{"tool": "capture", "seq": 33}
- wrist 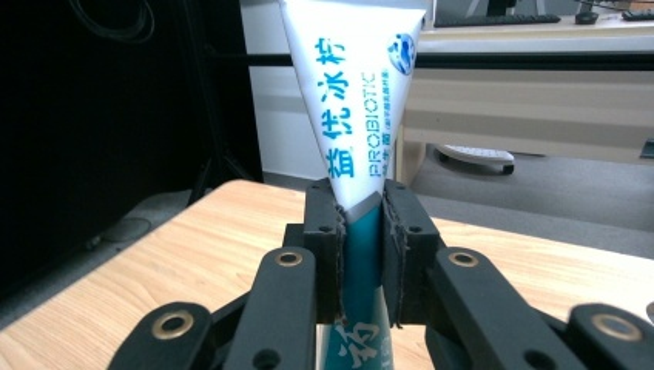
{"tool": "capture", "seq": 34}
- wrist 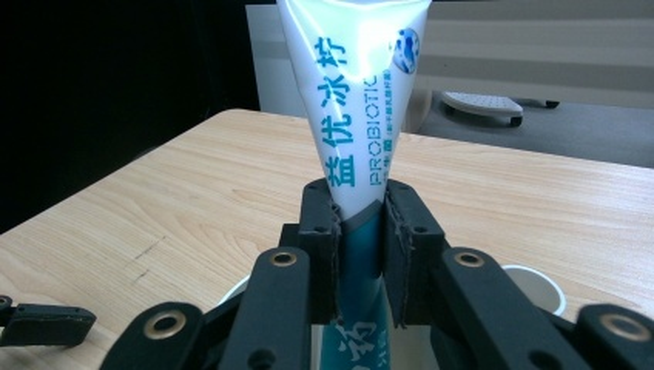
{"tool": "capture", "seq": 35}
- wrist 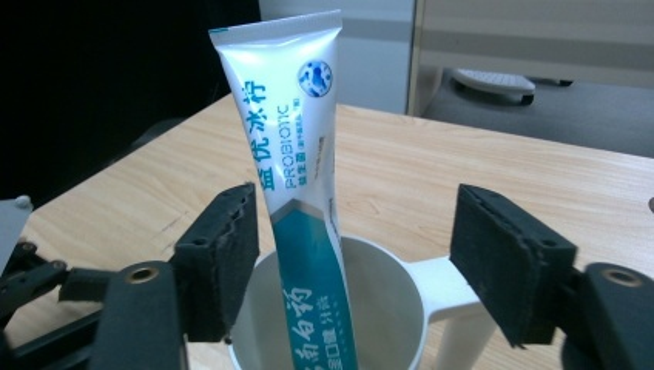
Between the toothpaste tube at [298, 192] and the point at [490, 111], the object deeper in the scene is the point at [490, 111].
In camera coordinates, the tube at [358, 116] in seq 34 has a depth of 0.08 m.
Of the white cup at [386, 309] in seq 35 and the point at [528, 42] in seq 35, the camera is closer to the white cup at [386, 309] in seq 35.
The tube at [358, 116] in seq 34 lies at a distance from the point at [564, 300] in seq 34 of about 0.15 m.
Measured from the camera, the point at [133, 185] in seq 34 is 0.37 m away.
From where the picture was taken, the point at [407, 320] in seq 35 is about 0.14 m away.
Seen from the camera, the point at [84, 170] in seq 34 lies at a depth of 1.26 m.
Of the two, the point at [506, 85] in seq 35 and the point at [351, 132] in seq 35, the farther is the point at [506, 85] in seq 35.
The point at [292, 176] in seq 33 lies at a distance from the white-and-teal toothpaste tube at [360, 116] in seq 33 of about 1.69 m.
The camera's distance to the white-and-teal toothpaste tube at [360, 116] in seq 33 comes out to 0.09 m.
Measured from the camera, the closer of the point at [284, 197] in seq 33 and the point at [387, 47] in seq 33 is the point at [387, 47] in seq 33.
